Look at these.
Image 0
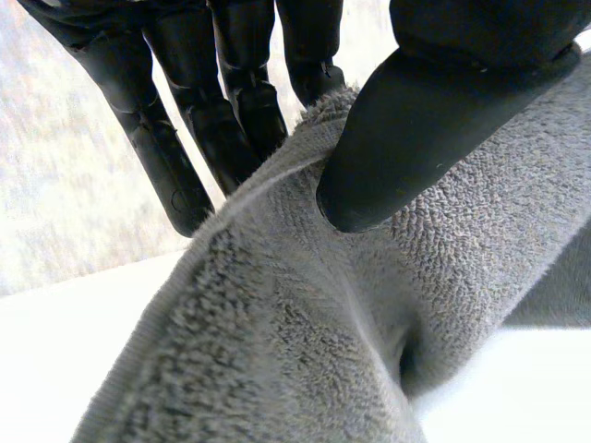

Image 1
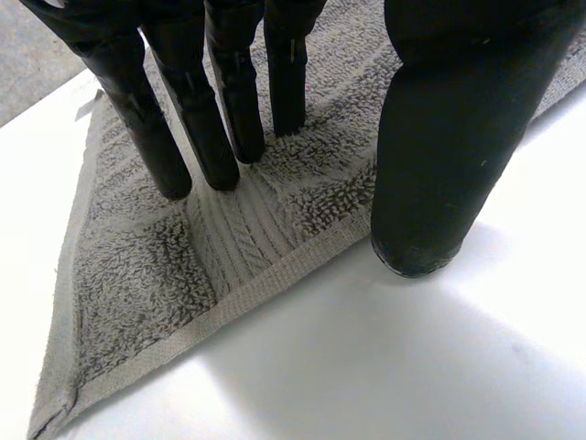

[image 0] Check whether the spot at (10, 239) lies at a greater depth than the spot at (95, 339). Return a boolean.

true

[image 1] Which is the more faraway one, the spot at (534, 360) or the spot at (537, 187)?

That's the spot at (537, 187).

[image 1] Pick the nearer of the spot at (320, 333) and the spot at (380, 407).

Going with the spot at (380, 407).

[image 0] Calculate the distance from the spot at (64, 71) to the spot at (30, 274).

My estimate is 33.9 cm.

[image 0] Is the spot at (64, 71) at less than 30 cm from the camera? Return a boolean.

false

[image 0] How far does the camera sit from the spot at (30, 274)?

Around 60.8 cm.

